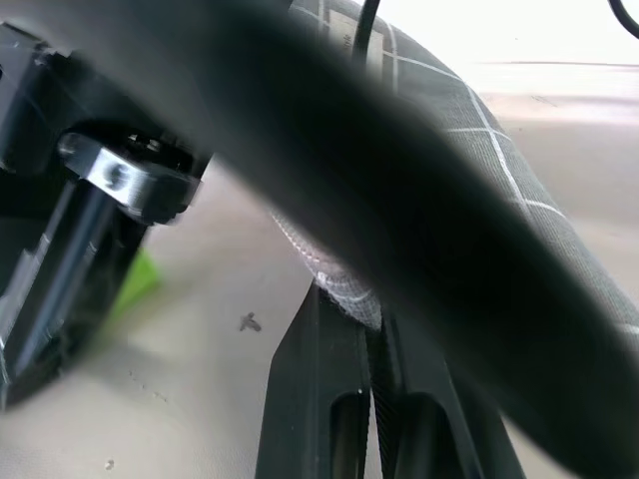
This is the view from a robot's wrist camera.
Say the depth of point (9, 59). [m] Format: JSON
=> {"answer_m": 0.083}
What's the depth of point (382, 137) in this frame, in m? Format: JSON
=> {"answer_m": 0.074}
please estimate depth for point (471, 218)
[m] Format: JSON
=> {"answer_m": 0.078}
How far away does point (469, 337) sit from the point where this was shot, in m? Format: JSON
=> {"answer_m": 0.076}
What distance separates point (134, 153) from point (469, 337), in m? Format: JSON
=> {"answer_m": 0.080}
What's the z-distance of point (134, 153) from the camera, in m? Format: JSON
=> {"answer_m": 0.086}
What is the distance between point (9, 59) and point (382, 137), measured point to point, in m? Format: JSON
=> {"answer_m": 0.081}
